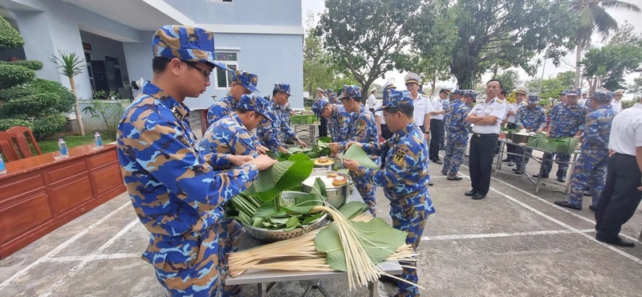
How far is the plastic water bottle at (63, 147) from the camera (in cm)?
391.2
